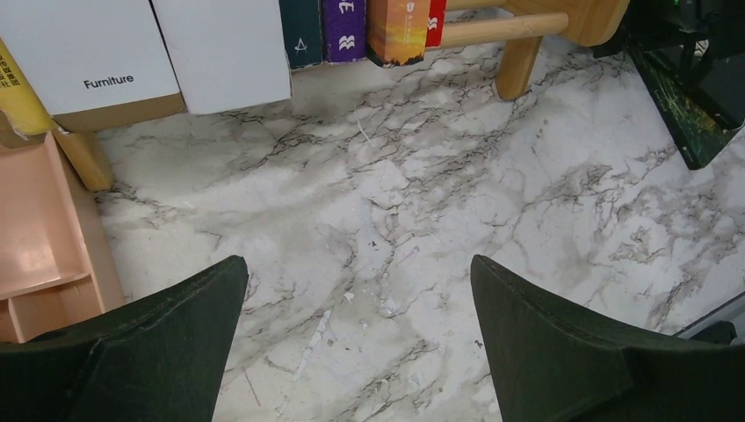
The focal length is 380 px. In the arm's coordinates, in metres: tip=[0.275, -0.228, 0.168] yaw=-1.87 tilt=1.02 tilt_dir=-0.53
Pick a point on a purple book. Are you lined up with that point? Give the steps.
Purple book: at (350, 26)
Where the gripper would land if lowered vertically: (294, 260)
Offset right in the image ≈ 0.002 m
Offset up in the image ≈ 0.112 m
Image right, in the arm's axes = (cos(yaw), sin(yaw)) = (cos(-1.87), sin(-1.87)) = (-0.295, -0.956)
Image up, in the arm's axes = (-sin(yaw), cos(yaw)) = (0.956, -0.295)
Move = offset right × image right + offset up × image up = 0.002 × (-0.295, -0.956) + 0.112 × (0.956, -0.295) = (0.106, -0.035) m
New position = tip + move = (0.275, -0.228) + (0.106, -0.035) = (0.381, -0.263) m
Length of the move = √(0.106² + (-0.035)²) = 0.112 m
Lined up (within 0.02 m)? 0.112 ≥ 0.02, so no
